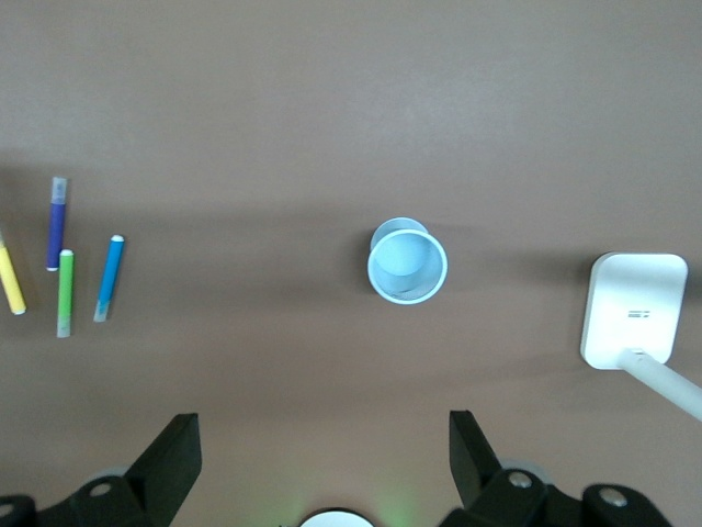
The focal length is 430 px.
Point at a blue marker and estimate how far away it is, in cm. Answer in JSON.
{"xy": [117, 240], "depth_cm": 57.8}
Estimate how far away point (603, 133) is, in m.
0.53
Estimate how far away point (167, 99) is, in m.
0.54
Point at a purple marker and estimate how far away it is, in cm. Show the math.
Location: (59, 186)
Edge pixels: (53, 270), (60, 176)
Size in the image = sqrt((60 - 53)^2 + (270 - 176)^2) = 94 px
Real size: about 13.2 cm
Depth = focal length * real size / size in the image = 430 * 13.2 / 94 = 60.4 cm
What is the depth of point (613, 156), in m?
0.54
